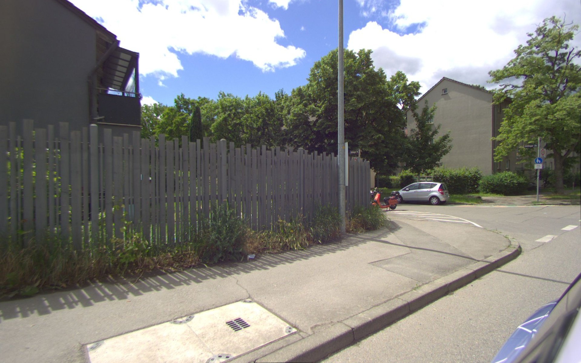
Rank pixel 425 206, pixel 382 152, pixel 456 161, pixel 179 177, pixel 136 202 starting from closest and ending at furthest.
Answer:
1. pixel 136 202
2. pixel 179 177
3. pixel 425 206
4. pixel 382 152
5. pixel 456 161

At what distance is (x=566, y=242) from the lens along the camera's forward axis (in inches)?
291

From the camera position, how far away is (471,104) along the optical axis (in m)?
31.0

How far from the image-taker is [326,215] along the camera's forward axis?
6.67 metres

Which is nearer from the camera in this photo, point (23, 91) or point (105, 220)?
point (105, 220)

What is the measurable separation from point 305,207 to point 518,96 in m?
27.2

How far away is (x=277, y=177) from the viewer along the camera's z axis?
5952 millimetres

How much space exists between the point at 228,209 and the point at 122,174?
5.24 ft

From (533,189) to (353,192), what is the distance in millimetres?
31110

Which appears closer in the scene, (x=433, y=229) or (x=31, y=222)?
(x=31, y=222)

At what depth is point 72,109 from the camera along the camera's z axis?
31.2 ft

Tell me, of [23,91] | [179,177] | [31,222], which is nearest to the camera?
[31,222]

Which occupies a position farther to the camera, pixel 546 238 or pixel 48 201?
pixel 546 238

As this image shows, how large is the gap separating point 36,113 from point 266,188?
26.7ft

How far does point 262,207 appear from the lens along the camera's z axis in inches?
226

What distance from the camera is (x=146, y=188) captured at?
14.1 ft

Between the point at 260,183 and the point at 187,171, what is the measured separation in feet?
4.64

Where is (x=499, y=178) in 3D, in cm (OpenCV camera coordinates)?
(1883, 6, 2660)

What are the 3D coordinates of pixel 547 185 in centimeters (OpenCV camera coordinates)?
(2889, 77, 3329)

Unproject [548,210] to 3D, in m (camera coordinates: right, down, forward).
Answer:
(12.91, 1.56, 14.79)

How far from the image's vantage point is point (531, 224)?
1055 cm

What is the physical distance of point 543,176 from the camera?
109 feet

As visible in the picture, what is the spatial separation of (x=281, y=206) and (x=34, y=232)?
150 inches
